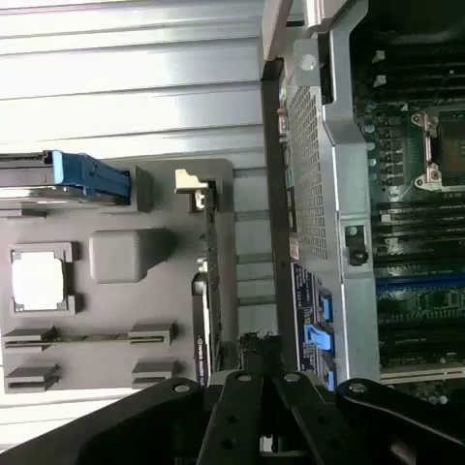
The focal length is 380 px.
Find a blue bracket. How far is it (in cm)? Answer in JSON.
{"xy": [79, 170], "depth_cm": 19.5}
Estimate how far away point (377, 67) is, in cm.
31.9
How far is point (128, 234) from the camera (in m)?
0.204
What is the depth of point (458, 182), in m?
0.329
